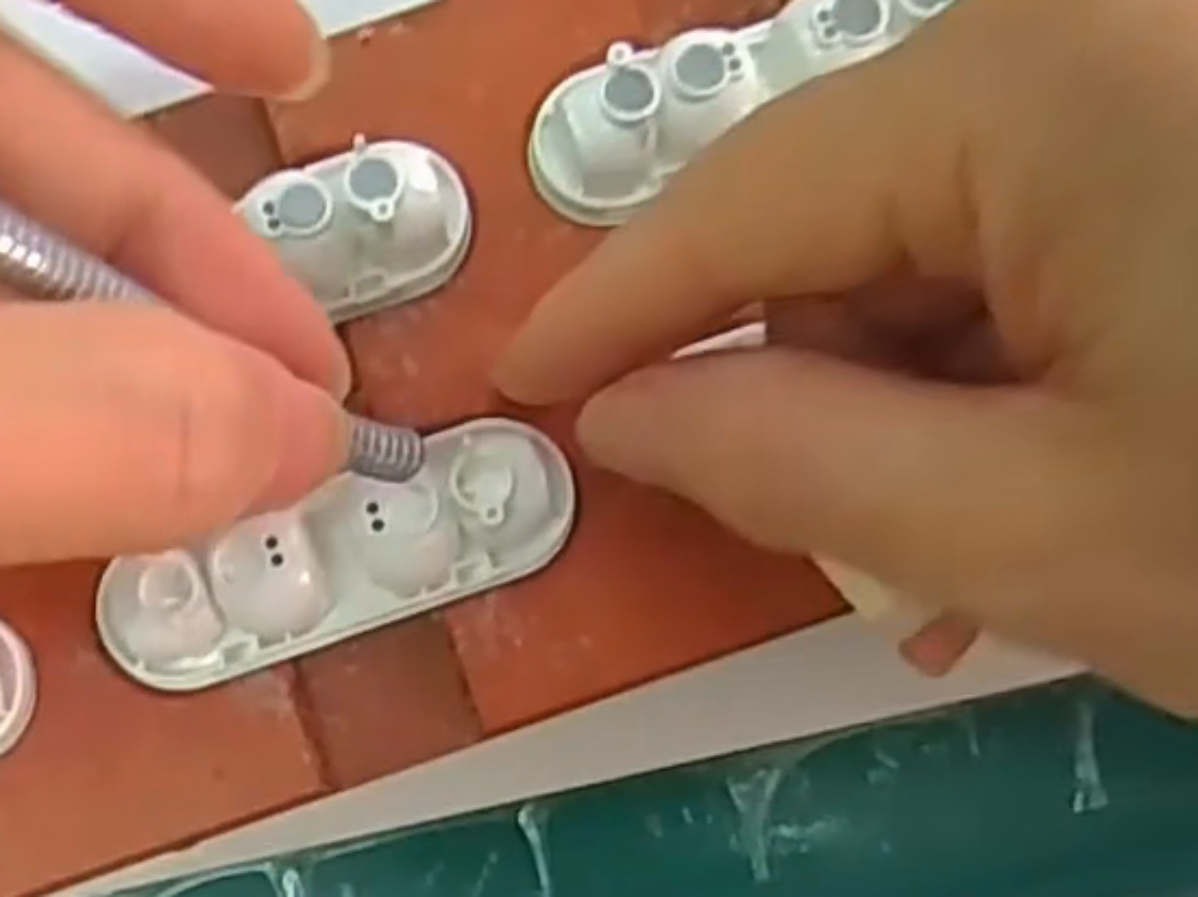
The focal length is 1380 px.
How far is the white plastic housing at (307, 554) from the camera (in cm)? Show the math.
Edge pixels: (100, 642), (573, 472)
True size ≈ 6.3 cm
Size in the image = √((573 - 100)² + (642 - 472)²) = 503 px
Depth = focal length × true size / size in the image = 1380 × 6.3 / 503 = 17.3 cm
